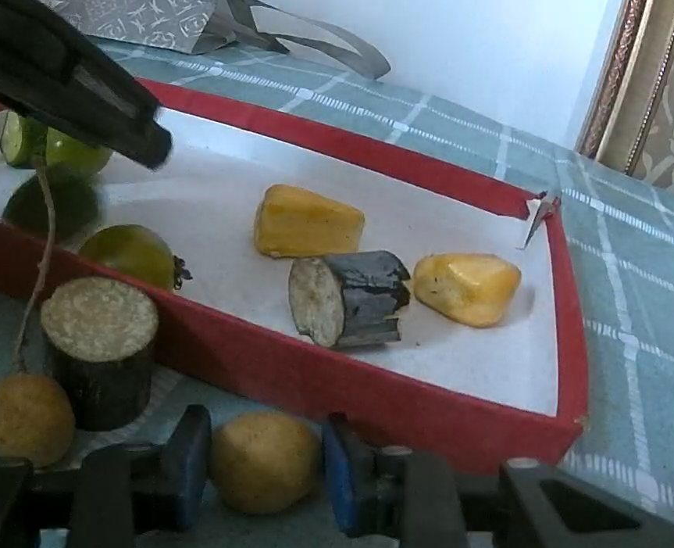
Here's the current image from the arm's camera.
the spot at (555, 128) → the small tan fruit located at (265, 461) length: 747 mm.
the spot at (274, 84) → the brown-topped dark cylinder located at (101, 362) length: 410 mm.
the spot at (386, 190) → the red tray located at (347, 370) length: 187 mm.
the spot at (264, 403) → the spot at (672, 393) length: 206 mm.
